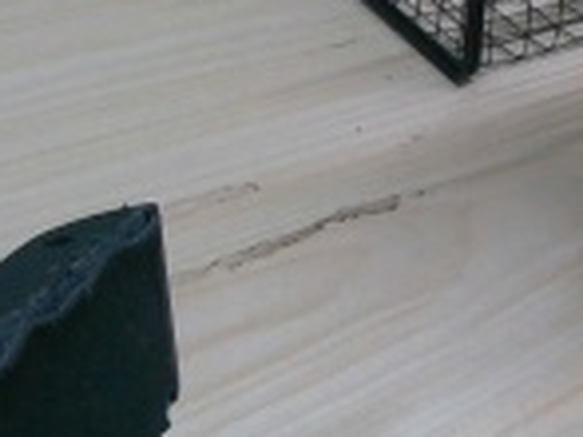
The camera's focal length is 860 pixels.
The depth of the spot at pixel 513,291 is 20 centimetres.
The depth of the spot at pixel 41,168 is 25 centimetres.
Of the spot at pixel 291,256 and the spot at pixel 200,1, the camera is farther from the spot at pixel 200,1.
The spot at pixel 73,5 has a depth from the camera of 32 centimetres.
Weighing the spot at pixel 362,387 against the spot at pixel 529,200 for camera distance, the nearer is the spot at pixel 362,387.
